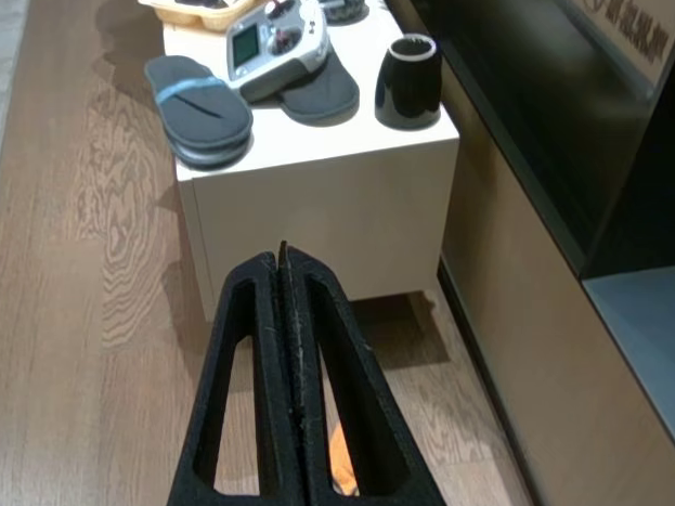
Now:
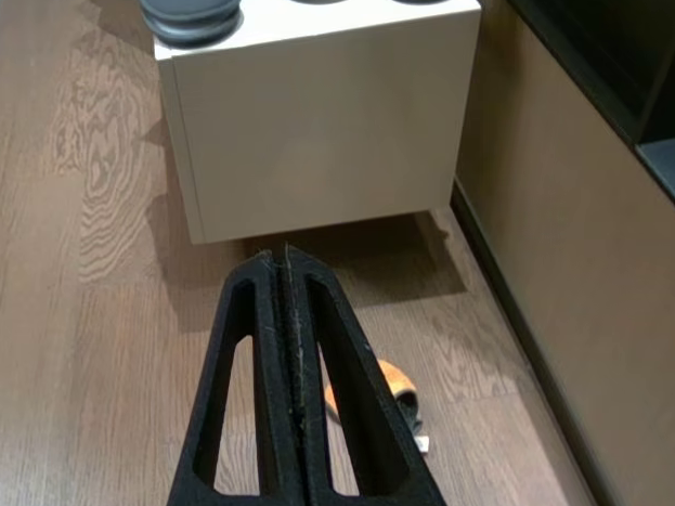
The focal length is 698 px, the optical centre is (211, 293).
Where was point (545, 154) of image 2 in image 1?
[515, 257]
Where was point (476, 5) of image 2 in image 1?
[454, 132]
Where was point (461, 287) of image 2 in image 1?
[445, 357]
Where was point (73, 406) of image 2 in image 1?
[101, 466]
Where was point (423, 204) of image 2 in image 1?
[412, 287]
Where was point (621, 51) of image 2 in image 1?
[575, 190]
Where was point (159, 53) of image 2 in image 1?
[180, 172]
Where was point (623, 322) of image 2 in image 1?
[577, 414]
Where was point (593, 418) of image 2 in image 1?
[554, 488]
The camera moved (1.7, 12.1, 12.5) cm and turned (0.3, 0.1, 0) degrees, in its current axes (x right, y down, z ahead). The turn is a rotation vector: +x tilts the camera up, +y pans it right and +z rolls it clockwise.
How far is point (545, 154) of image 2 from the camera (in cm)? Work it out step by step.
Match in image 1: (515, 257)
Lens distortion: small
With the camera's turn undone = (515, 257) rotated by (-0.3, -0.1, 0) degrees = (513, 261)
Disparity in y = 261 - 154 = 107 px
Pixels from centre = 261 - 293 = -32 px
Depth = (focal length * move down - pixels from centre * move ahead) / disparity = (698 * 12.1 - (-32) * 12.5) / 107 = (8445.8 - (-400)) / 107 = 8845.8 / 107 = 82.7 cm
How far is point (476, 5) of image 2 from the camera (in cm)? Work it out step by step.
Match in image 1: (454, 132)
Lens distortion: small
With the camera's turn undone = (454, 132) rotated by (-0.3, -0.1, 0) degrees = (452, 136)
Disparity in y = 136 - 5 = 131 px
Pixels from centre = 136 - 293 = -157 px
Depth = (focal length * move down - pixels from centre * move ahead) / disparity = (698 * 12.1 - (-157) * 12.5) / 131 = (8445.8 - (-1962.5)) / 131 = 10408.3 / 131 = 79.5 cm
